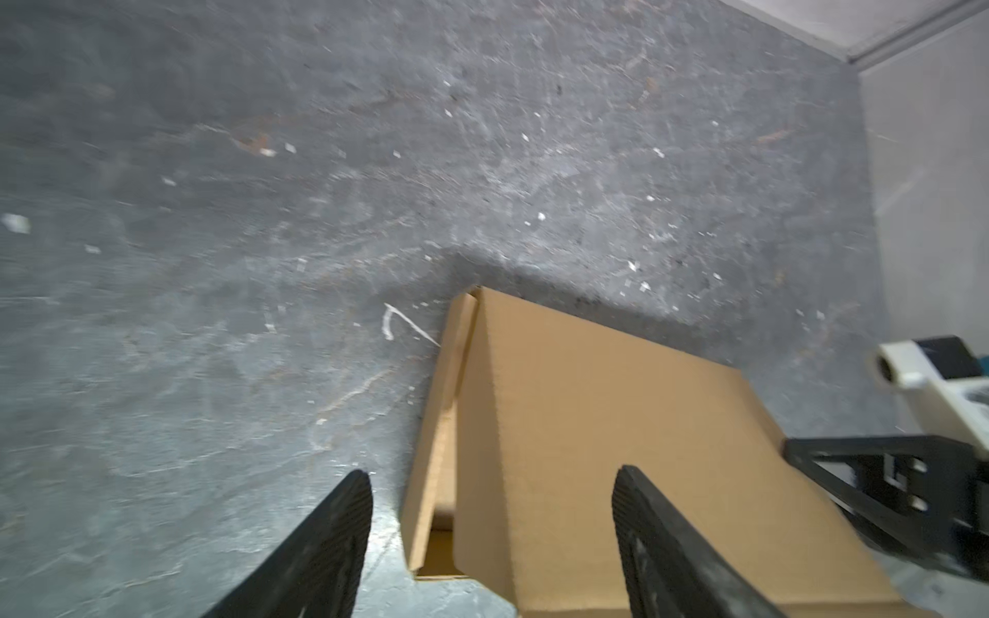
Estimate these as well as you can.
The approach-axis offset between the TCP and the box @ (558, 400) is 78 mm.
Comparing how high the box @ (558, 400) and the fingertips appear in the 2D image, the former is higher.
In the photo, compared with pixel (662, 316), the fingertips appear lower.
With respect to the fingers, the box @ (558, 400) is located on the right.
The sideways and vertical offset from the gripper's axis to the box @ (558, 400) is 34 mm right and 41 mm down.
